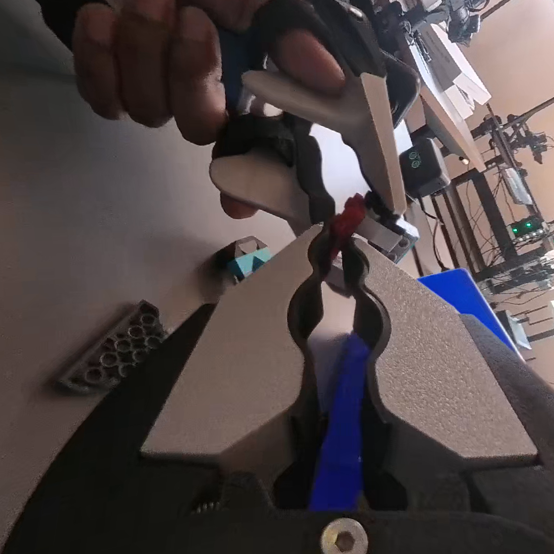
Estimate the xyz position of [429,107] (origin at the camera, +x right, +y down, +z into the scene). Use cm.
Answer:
(51.7, -57.1, 125.0)

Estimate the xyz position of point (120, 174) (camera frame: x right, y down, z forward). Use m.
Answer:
(-0.075, -0.053, 0.218)

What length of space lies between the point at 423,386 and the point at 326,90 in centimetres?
13.2

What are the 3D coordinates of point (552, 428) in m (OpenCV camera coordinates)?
(0.048, 0.026, 0.063)

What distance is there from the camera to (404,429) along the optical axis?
6.7cm

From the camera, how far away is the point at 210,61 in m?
0.171

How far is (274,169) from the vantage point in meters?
0.201

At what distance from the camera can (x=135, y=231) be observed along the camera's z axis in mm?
210

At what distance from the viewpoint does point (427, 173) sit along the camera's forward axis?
0.571 m

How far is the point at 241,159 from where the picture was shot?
19.7 centimetres

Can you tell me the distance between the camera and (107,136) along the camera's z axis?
0.727 ft

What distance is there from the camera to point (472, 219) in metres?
3.382

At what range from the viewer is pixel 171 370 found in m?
0.084
